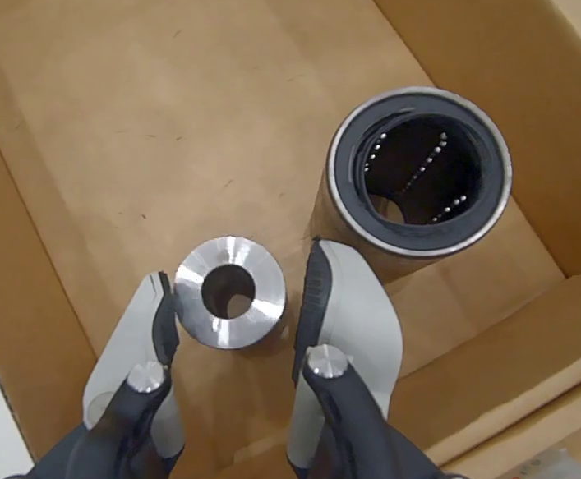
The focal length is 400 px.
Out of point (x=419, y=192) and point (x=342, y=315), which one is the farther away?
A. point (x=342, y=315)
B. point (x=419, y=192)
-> B
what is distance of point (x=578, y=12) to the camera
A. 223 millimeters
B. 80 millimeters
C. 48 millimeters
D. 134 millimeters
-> D
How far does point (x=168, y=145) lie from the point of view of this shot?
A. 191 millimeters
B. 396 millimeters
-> A
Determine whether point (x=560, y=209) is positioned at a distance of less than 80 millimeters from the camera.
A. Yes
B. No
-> B
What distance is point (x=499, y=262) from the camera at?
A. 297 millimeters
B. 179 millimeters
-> B
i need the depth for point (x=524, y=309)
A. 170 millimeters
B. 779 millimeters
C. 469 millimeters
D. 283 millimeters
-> A
